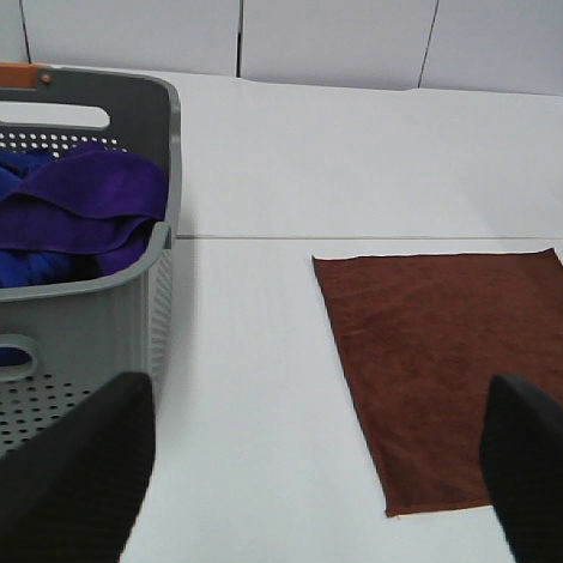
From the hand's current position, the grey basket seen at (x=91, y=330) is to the left.
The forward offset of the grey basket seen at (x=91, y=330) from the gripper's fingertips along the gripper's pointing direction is 22 cm.
